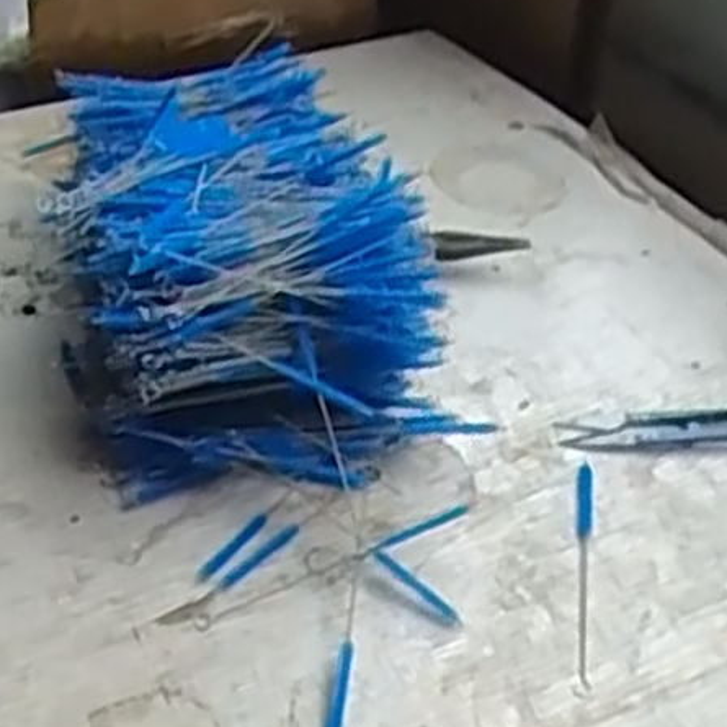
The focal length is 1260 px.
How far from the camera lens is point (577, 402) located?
2.134 feet

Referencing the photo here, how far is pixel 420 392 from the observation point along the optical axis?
628mm

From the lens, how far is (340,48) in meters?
1.03

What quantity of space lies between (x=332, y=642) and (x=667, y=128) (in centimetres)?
57.3

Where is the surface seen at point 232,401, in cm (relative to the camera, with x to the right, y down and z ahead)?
(-6.0, 1.7, 57.6)

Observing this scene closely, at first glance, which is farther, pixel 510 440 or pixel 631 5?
pixel 631 5

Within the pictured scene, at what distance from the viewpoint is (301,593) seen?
1.779ft

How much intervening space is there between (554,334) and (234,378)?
209 mm

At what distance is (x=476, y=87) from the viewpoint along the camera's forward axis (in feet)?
3.10

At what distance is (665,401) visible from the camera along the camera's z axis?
66.2 centimetres

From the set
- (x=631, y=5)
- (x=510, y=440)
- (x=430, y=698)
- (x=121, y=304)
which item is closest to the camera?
(x=430, y=698)

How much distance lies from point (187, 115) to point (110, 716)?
14.13 inches

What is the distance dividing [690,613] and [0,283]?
408 mm

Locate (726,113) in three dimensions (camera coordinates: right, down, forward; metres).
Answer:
(0.260, -0.181, 0.925)

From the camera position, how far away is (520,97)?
939 millimetres

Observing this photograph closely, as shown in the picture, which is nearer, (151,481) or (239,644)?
(239,644)

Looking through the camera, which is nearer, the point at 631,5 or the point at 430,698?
the point at 430,698

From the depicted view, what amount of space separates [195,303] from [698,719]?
267 mm

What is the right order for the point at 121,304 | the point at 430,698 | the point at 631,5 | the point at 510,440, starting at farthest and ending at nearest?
the point at 631,5 > the point at 510,440 > the point at 121,304 > the point at 430,698

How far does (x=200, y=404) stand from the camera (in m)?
0.57

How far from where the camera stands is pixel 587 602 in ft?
1.80

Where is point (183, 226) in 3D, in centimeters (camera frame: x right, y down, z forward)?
(-8.5, -6.5, 58.9)

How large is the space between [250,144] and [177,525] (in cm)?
22.4
